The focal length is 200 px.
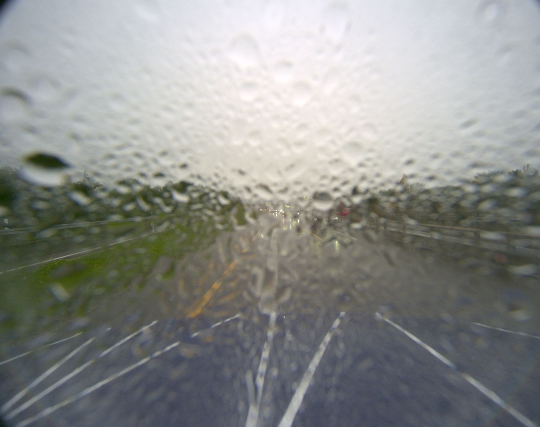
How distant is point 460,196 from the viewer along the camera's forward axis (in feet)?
129

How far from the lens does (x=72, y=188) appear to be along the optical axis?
2028 cm

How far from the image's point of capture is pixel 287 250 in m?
7.86

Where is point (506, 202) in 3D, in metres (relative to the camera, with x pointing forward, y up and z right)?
(31.93, 1.88, 39.22)

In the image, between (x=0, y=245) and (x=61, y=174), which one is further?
(x=61, y=174)

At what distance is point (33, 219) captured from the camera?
16.6 metres

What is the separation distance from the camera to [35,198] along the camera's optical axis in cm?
1700

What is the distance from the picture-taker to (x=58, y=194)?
59.7ft

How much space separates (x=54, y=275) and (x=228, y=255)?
15.7 feet

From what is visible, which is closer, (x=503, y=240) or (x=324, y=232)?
(x=503, y=240)

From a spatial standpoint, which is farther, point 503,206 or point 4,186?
point 503,206

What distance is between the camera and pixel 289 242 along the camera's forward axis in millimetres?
9777

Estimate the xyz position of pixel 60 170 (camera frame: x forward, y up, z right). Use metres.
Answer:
(18.79, 3.89, -19.09)

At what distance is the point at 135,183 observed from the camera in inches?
1441

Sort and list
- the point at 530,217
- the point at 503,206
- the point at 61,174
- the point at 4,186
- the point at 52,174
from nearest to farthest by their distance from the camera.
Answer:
the point at 530,217 → the point at 4,186 → the point at 52,174 → the point at 61,174 → the point at 503,206

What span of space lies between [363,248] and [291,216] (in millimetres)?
28562

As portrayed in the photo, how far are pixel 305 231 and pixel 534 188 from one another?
38607 mm

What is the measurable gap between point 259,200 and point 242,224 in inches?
1455

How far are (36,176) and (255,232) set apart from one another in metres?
18.1

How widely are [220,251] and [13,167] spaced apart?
21145mm

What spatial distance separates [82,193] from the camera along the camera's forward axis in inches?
862

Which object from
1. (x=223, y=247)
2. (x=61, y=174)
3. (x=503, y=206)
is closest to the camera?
(x=223, y=247)

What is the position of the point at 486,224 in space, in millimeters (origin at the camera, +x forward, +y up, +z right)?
(12304, -697, 13773)
